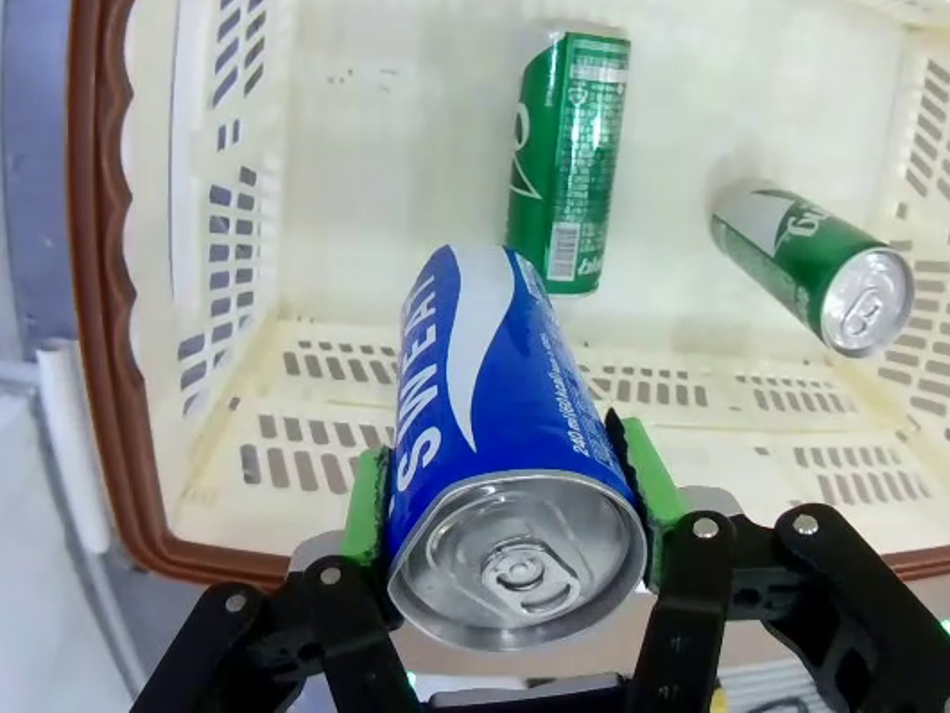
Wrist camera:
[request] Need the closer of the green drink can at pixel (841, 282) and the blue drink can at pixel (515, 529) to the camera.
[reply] The blue drink can
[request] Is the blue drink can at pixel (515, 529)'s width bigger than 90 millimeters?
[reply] No
